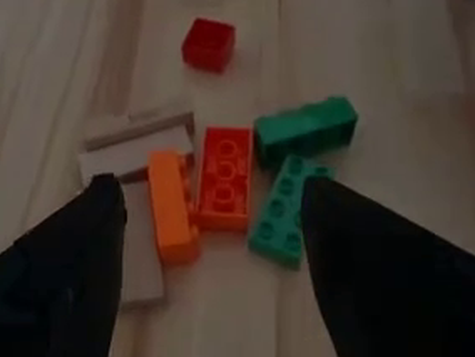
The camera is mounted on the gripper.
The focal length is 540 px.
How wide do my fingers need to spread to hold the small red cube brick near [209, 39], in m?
0.036 meters
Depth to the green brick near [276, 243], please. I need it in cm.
31.2 centimeters
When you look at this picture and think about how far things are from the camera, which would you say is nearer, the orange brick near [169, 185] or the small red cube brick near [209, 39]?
The orange brick
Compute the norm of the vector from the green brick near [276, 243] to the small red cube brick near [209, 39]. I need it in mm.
164 millimeters
